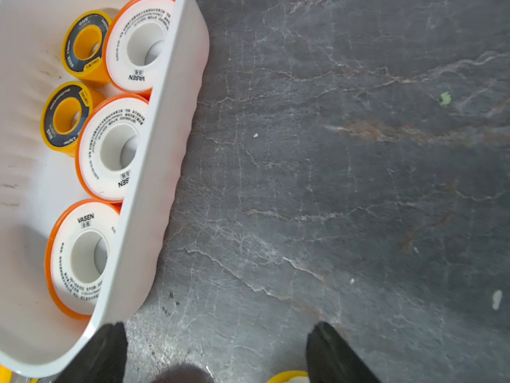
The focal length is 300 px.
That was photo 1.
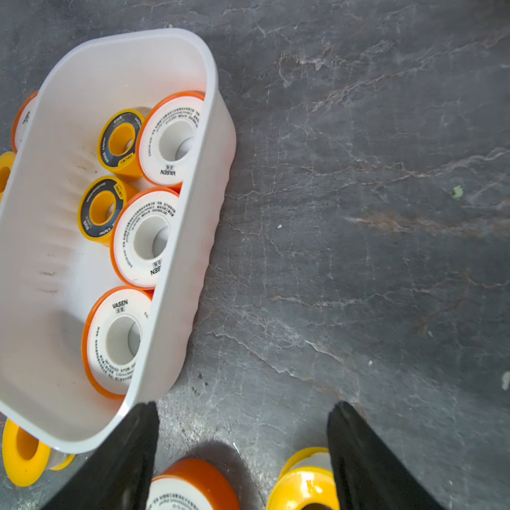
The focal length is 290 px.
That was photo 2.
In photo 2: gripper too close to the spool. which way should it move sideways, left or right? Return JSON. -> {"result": "right"}
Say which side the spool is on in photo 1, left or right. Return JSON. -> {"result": "left"}
